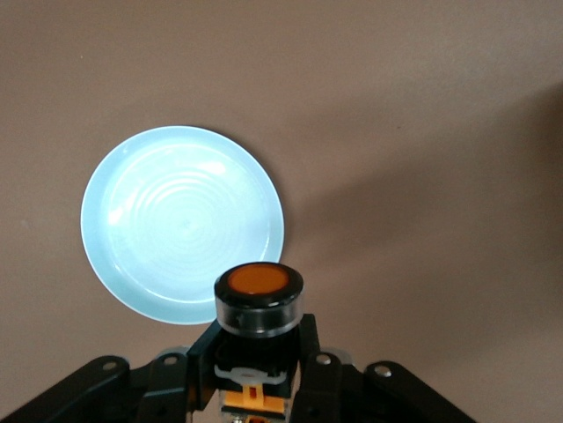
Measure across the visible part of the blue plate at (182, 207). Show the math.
Real span ≈ 18.5 cm
Opposite edges: (105, 286), (250, 155)
Span in the image = √((250 − 105)² + (286 − 155)²) = 195 px
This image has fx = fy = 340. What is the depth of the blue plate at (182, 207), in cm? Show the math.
Distance = focal length × real span / span in the image = 340 × 18.5 / 195 = 32.3 cm
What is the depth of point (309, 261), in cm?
34.1
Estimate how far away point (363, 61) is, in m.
0.31
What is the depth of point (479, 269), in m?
0.35
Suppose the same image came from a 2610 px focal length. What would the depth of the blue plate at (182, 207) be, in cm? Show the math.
Distance = focal length × real span / span in the image = 2610 × 18.5 / 195 = 247.6 cm
